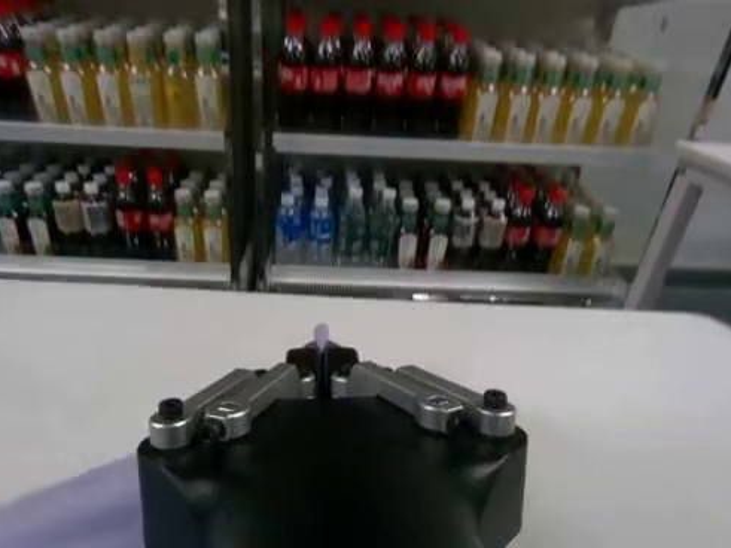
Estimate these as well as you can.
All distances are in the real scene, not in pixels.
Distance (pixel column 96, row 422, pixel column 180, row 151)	1.16m
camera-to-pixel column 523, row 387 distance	0.32m
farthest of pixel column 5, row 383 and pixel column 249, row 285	Pixel column 249, row 285
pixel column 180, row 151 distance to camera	1.28m
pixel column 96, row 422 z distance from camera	0.26m
